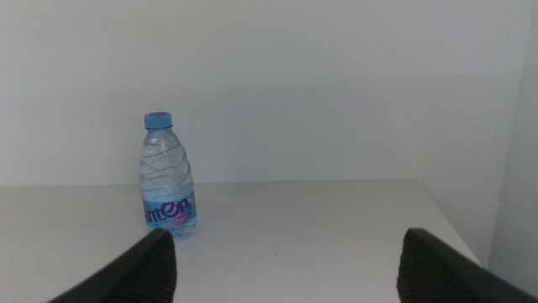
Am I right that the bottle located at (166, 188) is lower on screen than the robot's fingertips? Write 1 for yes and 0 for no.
0
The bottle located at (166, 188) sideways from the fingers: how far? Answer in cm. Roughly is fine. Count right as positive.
-13
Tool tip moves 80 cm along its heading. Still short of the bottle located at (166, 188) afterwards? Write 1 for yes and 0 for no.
0
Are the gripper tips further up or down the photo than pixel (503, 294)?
up
